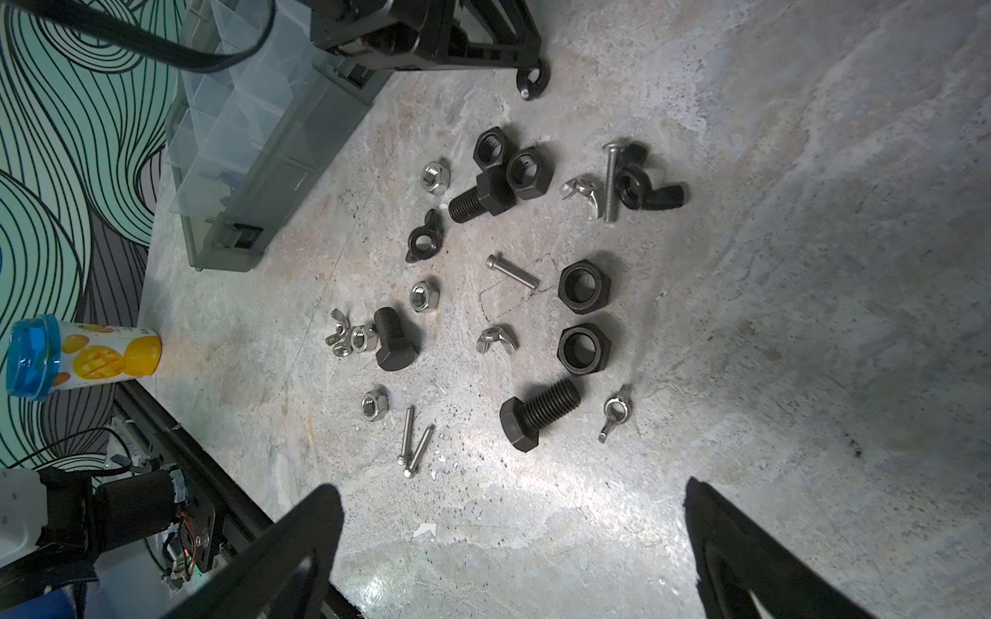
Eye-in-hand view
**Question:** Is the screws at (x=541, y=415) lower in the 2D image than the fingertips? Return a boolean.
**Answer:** false

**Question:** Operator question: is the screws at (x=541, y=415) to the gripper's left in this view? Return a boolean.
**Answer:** false

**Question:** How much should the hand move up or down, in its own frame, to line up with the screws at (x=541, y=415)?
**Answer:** down by 39 mm

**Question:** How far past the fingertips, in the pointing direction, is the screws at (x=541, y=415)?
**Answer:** around 74 mm

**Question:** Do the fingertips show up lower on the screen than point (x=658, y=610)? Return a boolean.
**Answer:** false

